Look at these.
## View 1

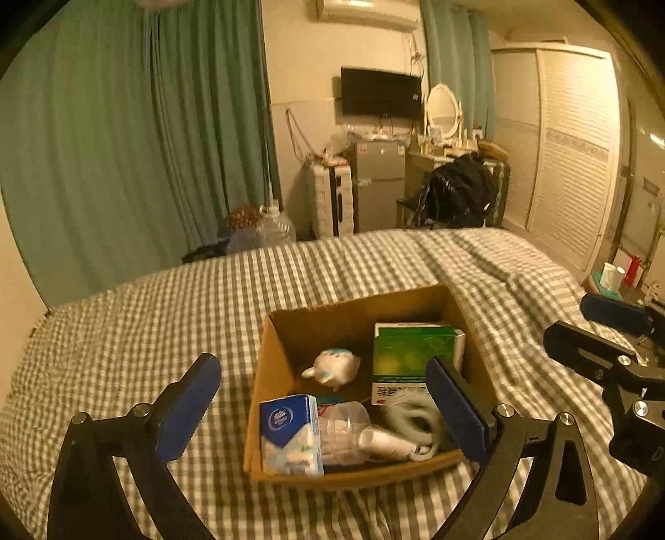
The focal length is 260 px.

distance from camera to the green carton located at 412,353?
Depth: 0.22 metres.
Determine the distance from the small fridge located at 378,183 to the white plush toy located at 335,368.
Straight line: 1.75 metres.
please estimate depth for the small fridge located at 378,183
Maybe 1.76 metres.
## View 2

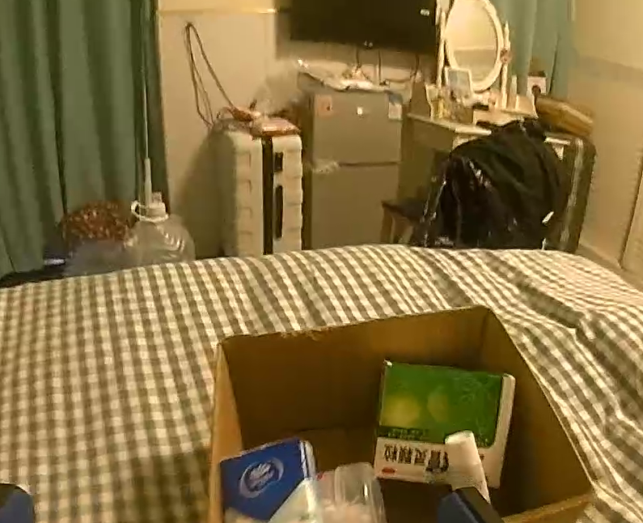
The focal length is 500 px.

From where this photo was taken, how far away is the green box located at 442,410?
Close to 0.32 metres.
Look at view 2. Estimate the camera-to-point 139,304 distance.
That's 0.55 metres.
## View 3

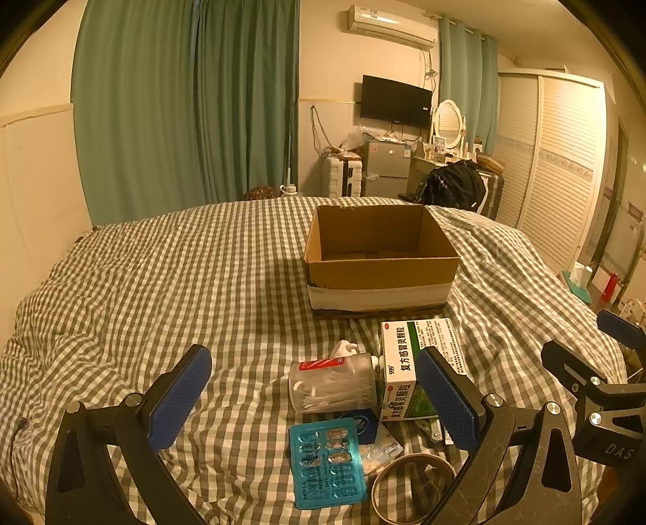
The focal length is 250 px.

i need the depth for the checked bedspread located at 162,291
I'd estimate 0.42 metres.
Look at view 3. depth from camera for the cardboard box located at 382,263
0.31 metres, roughly.
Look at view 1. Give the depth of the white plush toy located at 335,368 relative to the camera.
0.28 metres, roughly.
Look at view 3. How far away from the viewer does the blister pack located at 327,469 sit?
About 0.19 metres.
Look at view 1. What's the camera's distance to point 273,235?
I'd say 1.53 metres.
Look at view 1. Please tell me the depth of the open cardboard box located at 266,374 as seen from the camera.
Maybe 0.24 metres.
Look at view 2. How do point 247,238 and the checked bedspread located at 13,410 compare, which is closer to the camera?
Should be the checked bedspread located at 13,410.
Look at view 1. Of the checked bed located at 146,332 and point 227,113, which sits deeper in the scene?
Point 227,113 is further away.
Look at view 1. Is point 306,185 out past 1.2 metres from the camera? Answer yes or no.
Yes
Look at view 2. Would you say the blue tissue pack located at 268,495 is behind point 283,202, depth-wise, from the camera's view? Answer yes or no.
No
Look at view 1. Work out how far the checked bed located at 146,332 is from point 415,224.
They're about 1.25 metres apart.
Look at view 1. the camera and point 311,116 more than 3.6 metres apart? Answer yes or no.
No
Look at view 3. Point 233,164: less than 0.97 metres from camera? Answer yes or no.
No
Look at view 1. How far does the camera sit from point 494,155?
Looks like 1.78 metres.
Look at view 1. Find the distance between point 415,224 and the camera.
Somewhere near 1.26 metres.
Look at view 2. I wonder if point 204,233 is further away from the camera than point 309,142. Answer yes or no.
Yes
